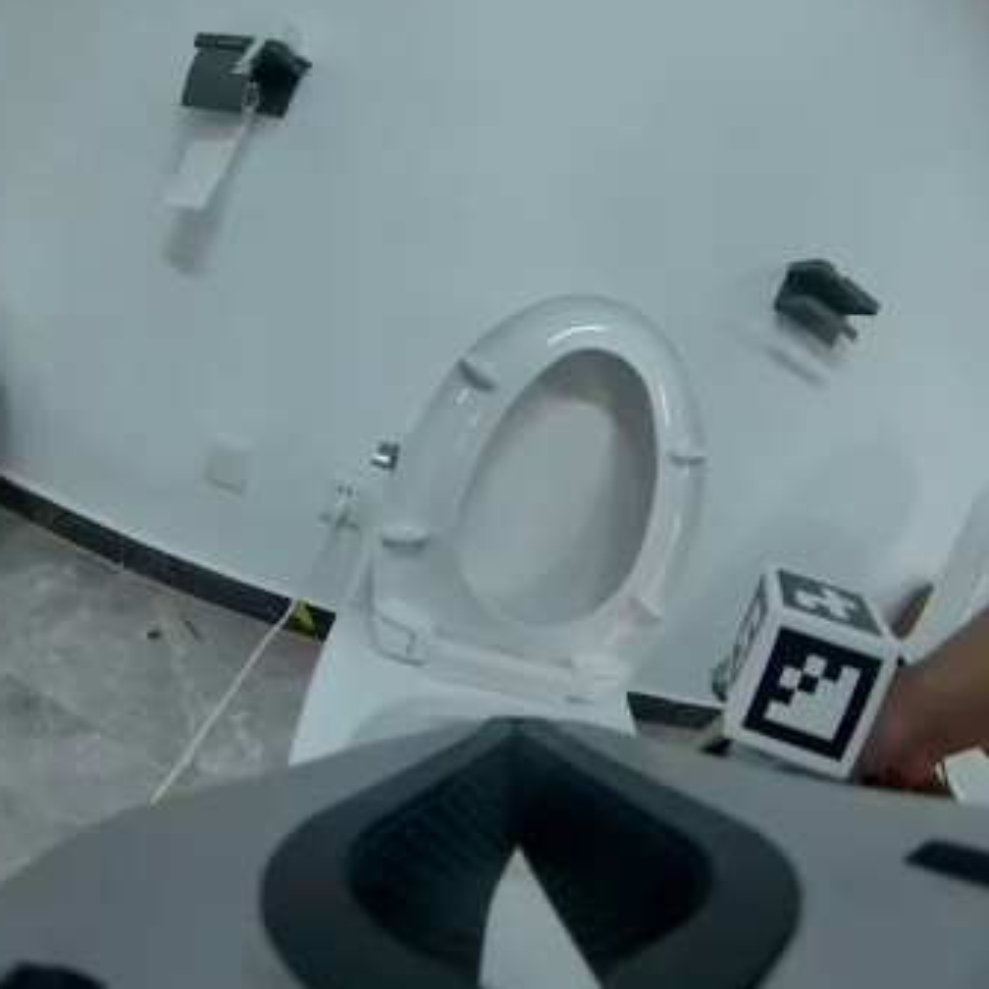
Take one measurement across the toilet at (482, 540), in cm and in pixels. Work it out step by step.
Actual size ≈ 35.7 cm
Edges: (377, 505), (673, 604)
Size in the image = √((673 − 377)² + (604 − 505)²) = 312 px
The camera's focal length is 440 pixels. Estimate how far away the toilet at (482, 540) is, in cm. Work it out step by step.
Distance from the camera = focal length × actual size / size in the image = 440 × 35.7 / 312 = 50.3 cm
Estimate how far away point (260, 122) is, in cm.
57.6
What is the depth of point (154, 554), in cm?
83.8
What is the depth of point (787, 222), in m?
0.70
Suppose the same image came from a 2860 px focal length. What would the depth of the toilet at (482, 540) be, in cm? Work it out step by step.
Distance from the camera = focal length × actual size / size in the image = 2860 × 35.7 / 312 = 327.3 cm
